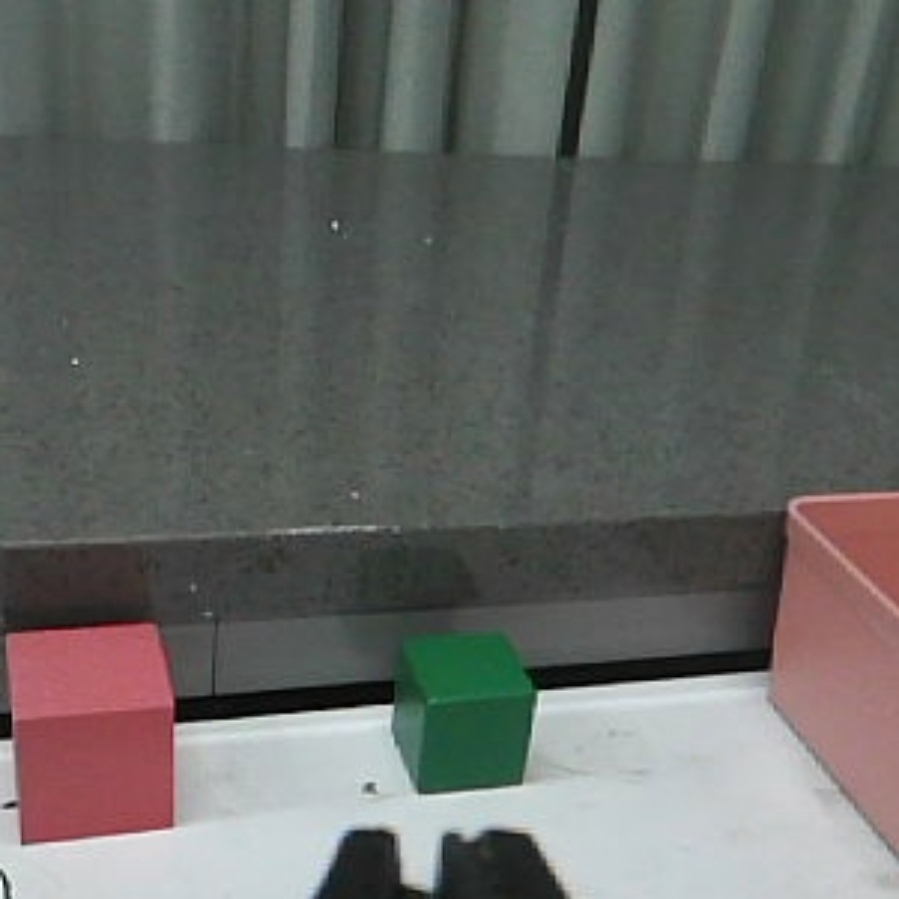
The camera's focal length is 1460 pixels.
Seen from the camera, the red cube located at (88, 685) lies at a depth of 56.3 centimetres.
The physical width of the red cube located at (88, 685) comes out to 5.6 centimetres.
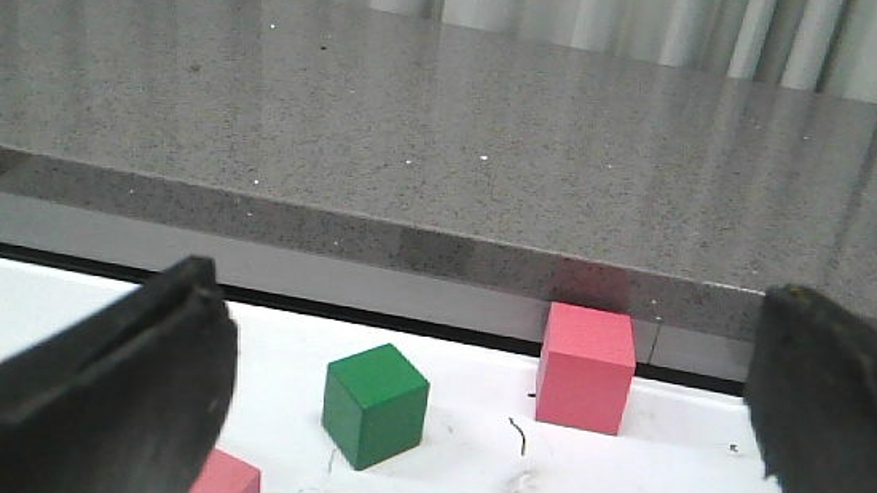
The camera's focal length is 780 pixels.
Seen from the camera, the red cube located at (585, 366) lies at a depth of 52.8 centimetres.
